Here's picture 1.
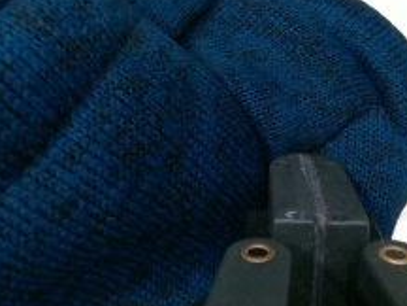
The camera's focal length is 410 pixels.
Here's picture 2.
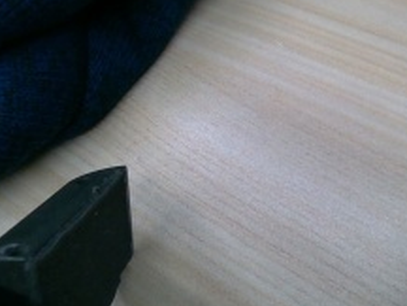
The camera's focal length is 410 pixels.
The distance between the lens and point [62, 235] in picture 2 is 0.06 m.
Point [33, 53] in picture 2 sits 0.12 m from the camera.
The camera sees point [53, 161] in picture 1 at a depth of 0.08 m.
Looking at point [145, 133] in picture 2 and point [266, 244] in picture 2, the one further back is point [145, 133] in picture 2.
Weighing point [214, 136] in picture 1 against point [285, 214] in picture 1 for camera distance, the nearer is point [285, 214] in picture 1.
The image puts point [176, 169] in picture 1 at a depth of 0.09 m.
